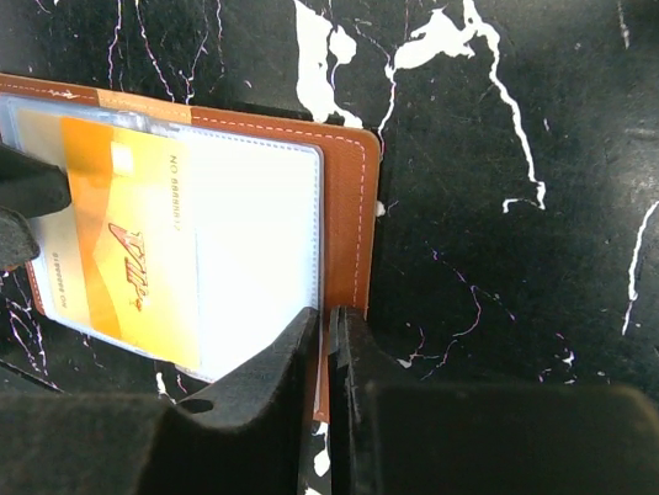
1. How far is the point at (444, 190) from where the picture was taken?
~12.6 cm.
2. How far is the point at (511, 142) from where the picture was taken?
~11.4 cm.
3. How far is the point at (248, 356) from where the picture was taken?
~17.1 cm.
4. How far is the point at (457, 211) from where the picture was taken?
~12.6 cm.
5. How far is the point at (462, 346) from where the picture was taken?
~14.1 cm.
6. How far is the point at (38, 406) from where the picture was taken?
~3.4 cm.
